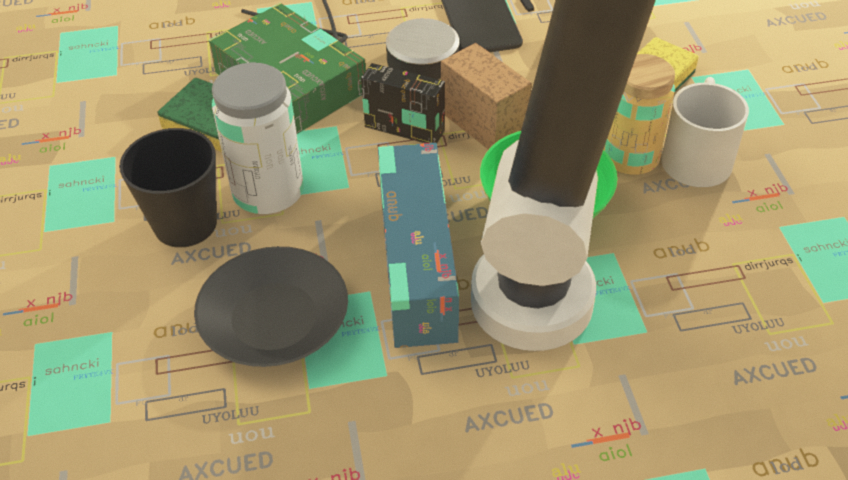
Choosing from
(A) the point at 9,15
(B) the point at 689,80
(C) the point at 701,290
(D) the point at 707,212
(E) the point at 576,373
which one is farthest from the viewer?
(A) the point at 9,15

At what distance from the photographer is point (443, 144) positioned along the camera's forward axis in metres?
1.106

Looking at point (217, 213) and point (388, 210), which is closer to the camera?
point (388, 210)

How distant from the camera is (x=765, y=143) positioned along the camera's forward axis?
110.0 centimetres

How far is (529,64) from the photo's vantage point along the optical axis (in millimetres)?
1197

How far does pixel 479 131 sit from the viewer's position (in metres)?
1.095

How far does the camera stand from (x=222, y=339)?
918 mm

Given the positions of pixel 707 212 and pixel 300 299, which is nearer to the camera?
pixel 300 299

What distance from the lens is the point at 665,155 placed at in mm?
1066

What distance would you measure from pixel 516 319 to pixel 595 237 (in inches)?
6.29

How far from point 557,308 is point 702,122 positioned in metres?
0.312

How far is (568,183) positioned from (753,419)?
0.271 m

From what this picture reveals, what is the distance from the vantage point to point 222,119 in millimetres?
951

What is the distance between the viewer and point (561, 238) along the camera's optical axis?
0.814 meters

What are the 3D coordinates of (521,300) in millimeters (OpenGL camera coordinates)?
(87, -54, -904)

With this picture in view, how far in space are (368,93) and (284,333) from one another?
0.295 metres

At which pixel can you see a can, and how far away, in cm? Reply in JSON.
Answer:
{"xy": [421, 46], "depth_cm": 116.7}

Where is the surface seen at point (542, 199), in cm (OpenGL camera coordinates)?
(9.4, 3.2, -80.5)

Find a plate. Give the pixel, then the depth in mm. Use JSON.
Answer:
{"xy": [271, 306], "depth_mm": 954}
